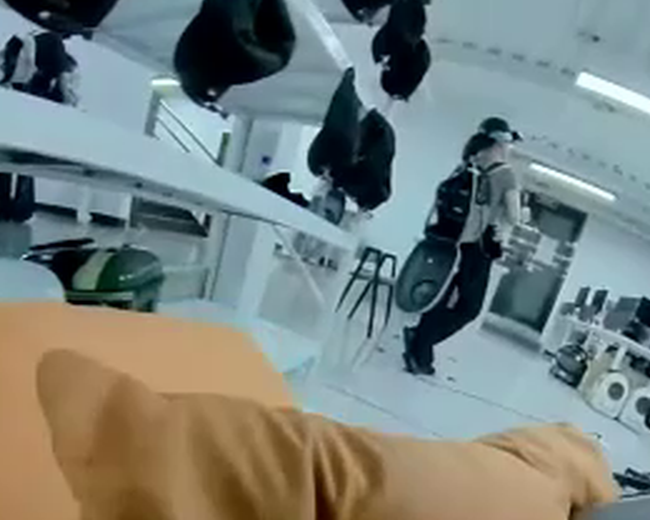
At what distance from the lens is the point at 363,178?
1215 mm

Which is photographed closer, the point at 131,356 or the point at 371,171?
the point at 131,356

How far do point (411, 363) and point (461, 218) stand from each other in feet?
2.822

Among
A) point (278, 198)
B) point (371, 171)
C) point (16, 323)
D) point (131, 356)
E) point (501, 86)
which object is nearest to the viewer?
point (16, 323)

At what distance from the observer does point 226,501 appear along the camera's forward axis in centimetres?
8.1

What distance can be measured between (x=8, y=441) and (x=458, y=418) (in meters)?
1.860

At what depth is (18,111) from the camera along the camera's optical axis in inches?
11.86

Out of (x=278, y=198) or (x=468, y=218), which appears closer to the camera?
(x=278, y=198)

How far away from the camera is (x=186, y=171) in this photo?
21.68 inches

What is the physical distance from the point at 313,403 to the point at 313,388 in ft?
0.523

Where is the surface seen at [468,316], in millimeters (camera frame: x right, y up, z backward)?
(841, -291, -2243)

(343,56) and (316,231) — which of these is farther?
(316,231)

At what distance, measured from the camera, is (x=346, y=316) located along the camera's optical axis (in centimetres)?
339.3

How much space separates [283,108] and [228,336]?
3.850 feet

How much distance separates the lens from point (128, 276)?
2.642 feet

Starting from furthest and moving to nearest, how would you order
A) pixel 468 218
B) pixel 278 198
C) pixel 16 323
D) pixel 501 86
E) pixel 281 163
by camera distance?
pixel 501 86
pixel 468 218
pixel 281 163
pixel 278 198
pixel 16 323

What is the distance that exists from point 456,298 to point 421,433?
1.031 meters

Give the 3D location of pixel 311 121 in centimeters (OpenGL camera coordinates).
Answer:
(-4.1, 53.9, -154.9)

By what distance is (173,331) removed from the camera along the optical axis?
444mm

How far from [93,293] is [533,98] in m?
4.874

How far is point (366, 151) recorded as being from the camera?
3.846 feet

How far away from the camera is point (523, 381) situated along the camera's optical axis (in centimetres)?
324.7

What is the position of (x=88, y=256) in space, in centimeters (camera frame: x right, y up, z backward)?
(-53.0, 3.9, -78.5)
